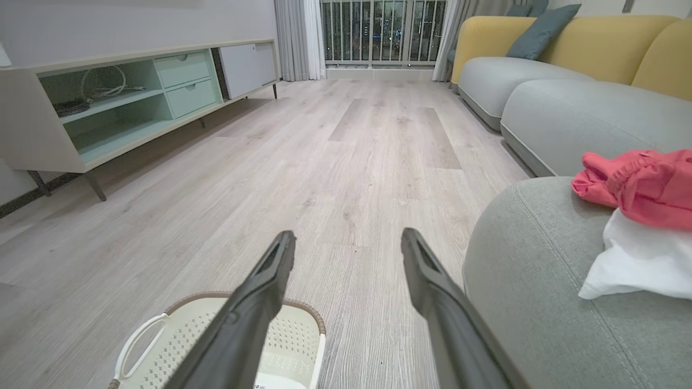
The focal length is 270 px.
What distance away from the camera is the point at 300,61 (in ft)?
12.461

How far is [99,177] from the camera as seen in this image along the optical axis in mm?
1347

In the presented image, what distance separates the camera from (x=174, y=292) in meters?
0.718

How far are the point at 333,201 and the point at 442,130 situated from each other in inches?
44.91

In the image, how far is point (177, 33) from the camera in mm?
1925

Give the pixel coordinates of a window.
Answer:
(383, 30)

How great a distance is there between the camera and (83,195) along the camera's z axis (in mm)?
1195

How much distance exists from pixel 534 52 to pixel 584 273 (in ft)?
8.297

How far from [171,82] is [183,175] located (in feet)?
1.684

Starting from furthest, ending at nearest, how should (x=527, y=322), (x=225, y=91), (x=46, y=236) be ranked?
(x=225, y=91) > (x=46, y=236) > (x=527, y=322)

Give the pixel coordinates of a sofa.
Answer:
[541,81]

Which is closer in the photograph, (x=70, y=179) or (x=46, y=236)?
(x=46, y=236)

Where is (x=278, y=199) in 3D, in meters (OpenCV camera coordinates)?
(-0.273, 0.016, 1.109)

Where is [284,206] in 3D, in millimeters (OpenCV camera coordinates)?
(-238, 43, 1063)

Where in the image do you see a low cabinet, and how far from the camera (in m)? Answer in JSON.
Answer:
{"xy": [107, 102], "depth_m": 1.125}

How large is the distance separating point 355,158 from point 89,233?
3.794ft

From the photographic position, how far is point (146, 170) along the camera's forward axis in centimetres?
139.8

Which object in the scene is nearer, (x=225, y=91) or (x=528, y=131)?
(x=528, y=131)

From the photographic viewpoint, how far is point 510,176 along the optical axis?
1.226 m

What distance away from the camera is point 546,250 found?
1.105 feet
